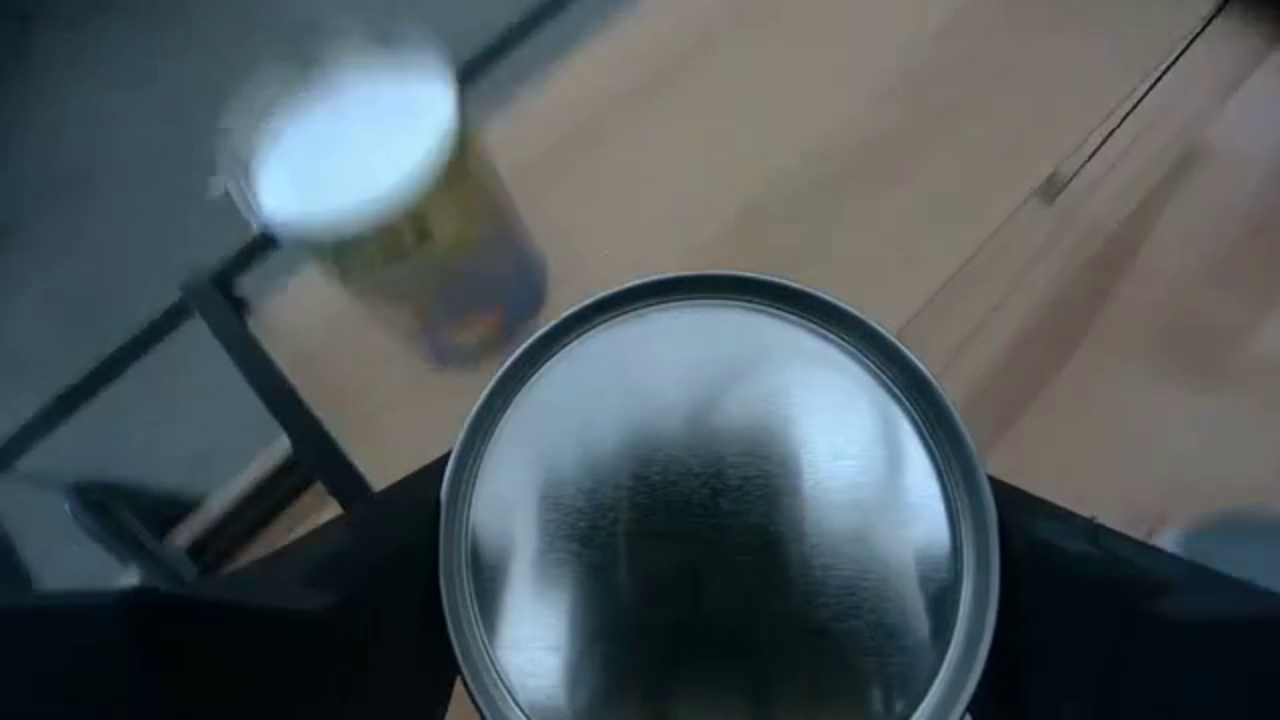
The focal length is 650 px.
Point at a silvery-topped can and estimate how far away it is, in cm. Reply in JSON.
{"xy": [357, 171], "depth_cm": 16.8}
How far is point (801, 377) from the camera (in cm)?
9.2
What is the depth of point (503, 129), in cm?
28.9
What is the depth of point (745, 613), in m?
0.081
